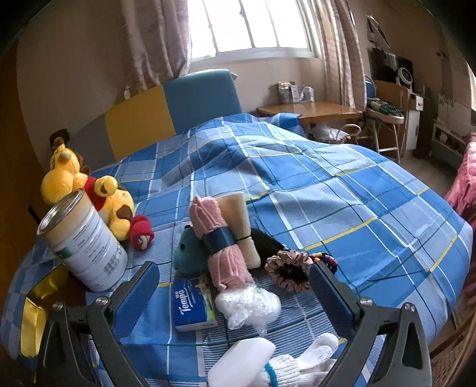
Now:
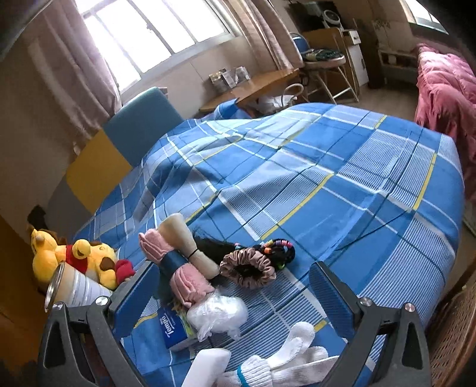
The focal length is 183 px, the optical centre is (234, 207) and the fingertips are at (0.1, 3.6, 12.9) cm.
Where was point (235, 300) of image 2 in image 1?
[275, 296]
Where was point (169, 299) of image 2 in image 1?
[195, 274]
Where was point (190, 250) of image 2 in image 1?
[244, 233]
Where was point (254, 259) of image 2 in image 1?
[307, 263]
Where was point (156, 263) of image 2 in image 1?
[202, 233]
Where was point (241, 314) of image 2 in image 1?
[277, 312]
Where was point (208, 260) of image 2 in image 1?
[255, 250]
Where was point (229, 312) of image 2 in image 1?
[270, 306]
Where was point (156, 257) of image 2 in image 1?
[207, 227]
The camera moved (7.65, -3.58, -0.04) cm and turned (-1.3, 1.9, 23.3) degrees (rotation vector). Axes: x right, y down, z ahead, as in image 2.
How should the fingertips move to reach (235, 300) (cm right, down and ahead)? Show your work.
Same point in image 1: (275, 296)
Lens distortion: too large to triangulate
Estimated depth ~ 19.2 cm
Right of the camera ~ 0.2 cm
Down from the camera ~ 10.7 cm
Offset = (right, down, depth) - fingertips = (0.2, 10.7, 19.2) - (0.1, 3.6, 12.9) = (0.1, 7.1, 6.3) cm
Would the fingertips close on that exact spot? no
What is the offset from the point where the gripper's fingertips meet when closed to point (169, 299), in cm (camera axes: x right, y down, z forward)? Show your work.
Same point in image 1: (195, 274)
Lens distortion: too large to triangulate
Estimated depth ~ 24.9 cm
Right of the camera ~ -10.2 cm
Down from the camera ~ 14.4 cm
Offset = (right, down, depth) - fingertips = (-10.2, 14.4, 24.9) - (0.1, 3.6, 12.9) = (-10.3, 10.8, 12.0) cm
Would the fingertips close on that exact spot? no
